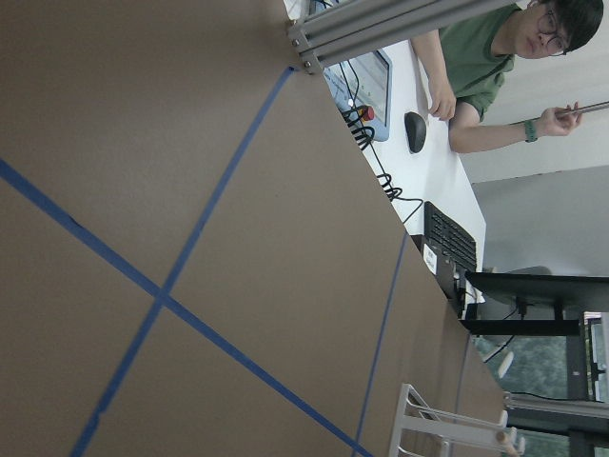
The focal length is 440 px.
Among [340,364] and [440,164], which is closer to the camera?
[340,364]

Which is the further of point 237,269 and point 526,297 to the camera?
point 526,297

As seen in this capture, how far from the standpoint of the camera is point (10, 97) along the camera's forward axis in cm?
30.5

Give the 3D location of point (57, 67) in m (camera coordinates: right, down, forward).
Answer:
(-0.187, -0.124, 0.333)

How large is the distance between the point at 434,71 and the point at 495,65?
34.7 cm

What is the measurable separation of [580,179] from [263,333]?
85.31 inches

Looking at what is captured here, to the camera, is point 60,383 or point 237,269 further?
point 237,269

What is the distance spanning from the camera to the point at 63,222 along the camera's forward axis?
1.074 feet

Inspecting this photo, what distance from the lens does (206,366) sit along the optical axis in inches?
16.74

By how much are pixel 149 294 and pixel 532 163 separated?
230.5cm

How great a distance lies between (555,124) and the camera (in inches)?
50.97

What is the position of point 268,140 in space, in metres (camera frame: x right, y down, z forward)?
(-0.043, -0.108, 0.530)

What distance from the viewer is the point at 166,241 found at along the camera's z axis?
0.399 metres

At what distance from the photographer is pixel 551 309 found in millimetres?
1223

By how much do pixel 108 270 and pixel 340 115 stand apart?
43.7 cm

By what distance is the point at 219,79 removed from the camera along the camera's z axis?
0.471 metres

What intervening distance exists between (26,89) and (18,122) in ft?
0.085

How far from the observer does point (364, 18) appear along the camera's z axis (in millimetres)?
519

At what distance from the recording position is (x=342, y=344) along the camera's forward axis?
62.6cm

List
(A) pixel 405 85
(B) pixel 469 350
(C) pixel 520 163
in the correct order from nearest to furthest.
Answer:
(B) pixel 469 350
(A) pixel 405 85
(C) pixel 520 163

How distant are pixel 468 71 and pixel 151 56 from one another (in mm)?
1310

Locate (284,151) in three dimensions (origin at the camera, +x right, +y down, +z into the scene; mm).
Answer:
(-26, -99, 552)

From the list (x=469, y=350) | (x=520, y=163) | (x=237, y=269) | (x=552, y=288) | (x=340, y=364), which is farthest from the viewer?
(x=520, y=163)
